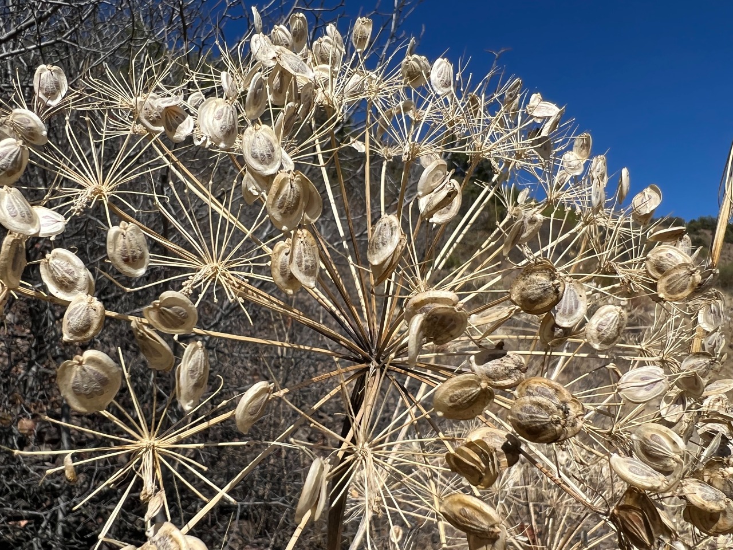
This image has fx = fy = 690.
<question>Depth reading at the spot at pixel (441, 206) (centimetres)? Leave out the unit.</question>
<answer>17.9</answer>
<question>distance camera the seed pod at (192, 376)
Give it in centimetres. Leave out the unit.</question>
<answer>14.6</answer>
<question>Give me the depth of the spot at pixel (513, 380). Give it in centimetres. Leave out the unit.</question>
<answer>14.4</answer>
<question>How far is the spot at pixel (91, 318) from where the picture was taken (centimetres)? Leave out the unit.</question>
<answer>14.7</answer>
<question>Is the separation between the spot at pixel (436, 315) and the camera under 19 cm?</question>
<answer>yes</answer>
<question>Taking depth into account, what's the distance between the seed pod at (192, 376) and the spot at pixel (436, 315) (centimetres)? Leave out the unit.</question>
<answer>5.3</answer>
